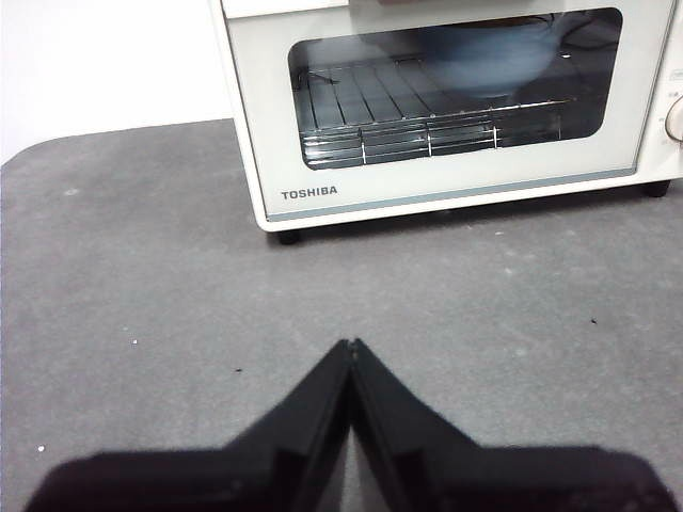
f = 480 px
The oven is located twenty-five centimetres from the end effector's fingertips.
